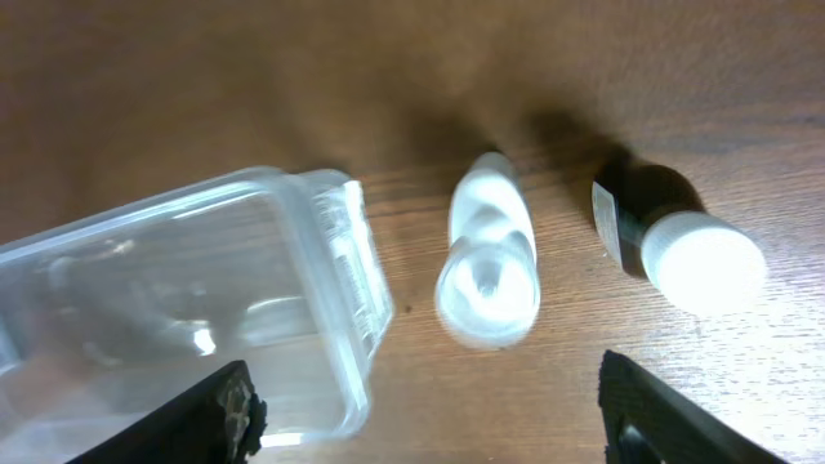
Q1. Suppose wrapping paper unrolled sideways across the frame reached the white cap seen at (703, 259) first and the white bottle seen at (487, 295) second. Which edge, right or left, did it start at?
A1. right

Q2. Sweeping right in the camera image, does the gripper travel away from or toward the white cap seen at (703, 259)?
A2. toward

